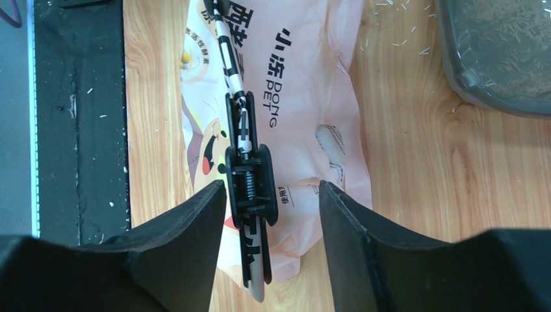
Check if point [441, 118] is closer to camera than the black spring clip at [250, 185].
no

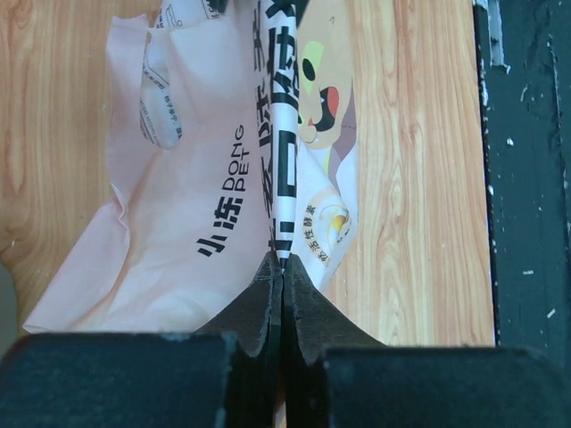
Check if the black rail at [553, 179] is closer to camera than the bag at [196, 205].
no

